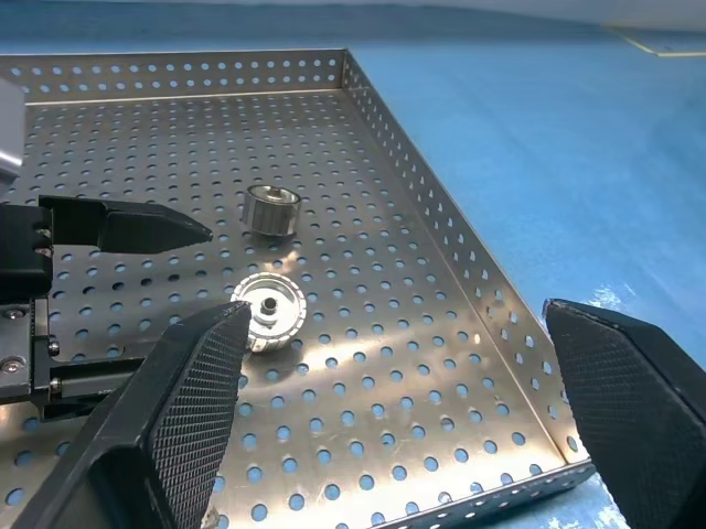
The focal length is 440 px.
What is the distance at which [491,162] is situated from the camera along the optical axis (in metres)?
0.391

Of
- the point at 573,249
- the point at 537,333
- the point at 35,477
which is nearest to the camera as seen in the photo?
the point at 35,477

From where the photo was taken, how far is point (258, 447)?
195 mm

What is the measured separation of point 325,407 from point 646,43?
2.609 ft

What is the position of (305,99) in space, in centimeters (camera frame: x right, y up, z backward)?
(-4.1, 16.1, -42.7)

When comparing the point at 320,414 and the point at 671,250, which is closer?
the point at 320,414

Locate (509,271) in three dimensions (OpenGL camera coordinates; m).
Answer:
(0.111, -0.005, -0.297)

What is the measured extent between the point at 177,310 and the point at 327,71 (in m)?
0.294

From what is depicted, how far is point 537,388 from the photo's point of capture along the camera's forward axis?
8.61 inches

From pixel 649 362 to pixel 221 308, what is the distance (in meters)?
0.080

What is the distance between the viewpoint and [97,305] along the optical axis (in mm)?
238

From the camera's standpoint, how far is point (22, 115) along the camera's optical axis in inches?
5.45

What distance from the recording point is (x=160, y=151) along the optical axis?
13.68 inches

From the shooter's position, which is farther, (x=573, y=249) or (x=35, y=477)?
(x=573, y=249)

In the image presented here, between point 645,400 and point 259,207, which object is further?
point 259,207

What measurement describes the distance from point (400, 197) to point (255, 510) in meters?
0.227

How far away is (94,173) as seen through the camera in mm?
321

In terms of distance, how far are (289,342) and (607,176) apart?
1.100 feet

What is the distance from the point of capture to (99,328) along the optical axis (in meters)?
0.228

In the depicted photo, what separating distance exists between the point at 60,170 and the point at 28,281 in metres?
0.200

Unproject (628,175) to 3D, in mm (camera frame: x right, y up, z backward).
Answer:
(259, 81, -397)

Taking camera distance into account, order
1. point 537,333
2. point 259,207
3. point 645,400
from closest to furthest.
point 645,400, point 537,333, point 259,207

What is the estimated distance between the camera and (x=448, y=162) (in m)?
0.381
